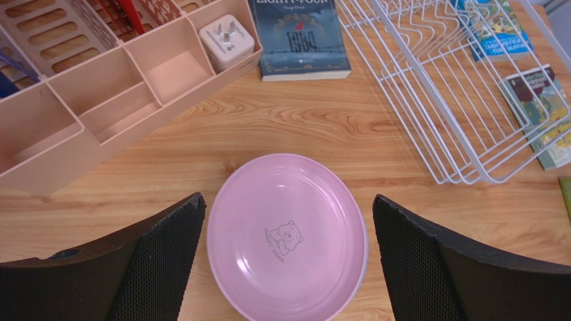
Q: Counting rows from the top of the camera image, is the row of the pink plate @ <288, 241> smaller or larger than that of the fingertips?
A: larger
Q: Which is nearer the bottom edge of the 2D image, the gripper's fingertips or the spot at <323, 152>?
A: the gripper's fingertips
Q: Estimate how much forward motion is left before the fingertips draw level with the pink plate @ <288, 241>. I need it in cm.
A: 7.7 cm
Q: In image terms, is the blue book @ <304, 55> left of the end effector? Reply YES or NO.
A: NO
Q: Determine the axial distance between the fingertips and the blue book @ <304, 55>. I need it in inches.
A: 13.4 in
